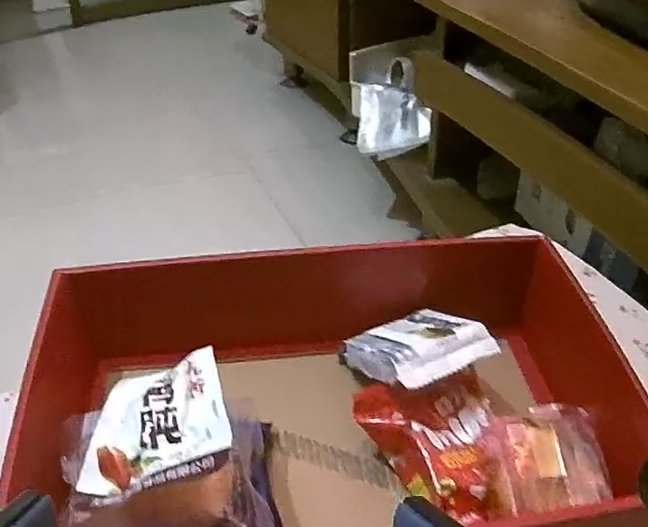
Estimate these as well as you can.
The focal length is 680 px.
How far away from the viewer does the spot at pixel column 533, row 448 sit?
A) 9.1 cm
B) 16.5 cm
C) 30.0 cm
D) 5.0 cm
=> C
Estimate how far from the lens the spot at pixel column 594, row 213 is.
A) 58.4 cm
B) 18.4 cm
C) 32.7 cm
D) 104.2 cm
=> A
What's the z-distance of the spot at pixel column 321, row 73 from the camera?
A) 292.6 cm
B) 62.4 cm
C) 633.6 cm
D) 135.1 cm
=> D
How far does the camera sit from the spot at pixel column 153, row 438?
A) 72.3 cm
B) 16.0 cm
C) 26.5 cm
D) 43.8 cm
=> C
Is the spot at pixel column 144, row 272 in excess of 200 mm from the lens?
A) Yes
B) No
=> A
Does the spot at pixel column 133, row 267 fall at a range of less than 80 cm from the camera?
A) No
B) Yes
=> B
